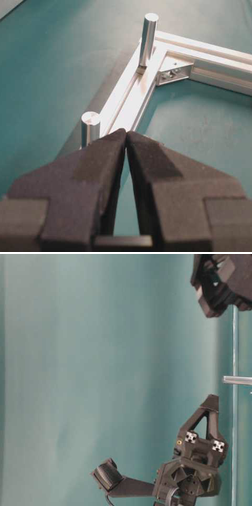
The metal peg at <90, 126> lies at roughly 8.0 inches from the camera.
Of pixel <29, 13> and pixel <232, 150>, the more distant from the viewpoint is pixel <29, 13>.
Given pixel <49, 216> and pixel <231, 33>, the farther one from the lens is pixel <231, 33>.
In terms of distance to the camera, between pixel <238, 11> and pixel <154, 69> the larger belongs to pixel <238, 11>.
